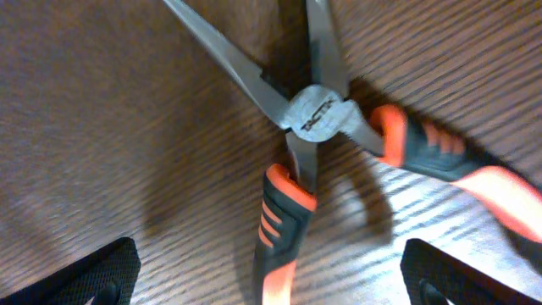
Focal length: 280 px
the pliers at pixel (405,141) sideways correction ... right 4 centimetres
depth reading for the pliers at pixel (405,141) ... 8 centimetres
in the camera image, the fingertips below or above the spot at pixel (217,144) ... below
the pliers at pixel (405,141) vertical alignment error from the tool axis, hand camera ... up 4 centimetres
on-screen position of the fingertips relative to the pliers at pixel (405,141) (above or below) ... below
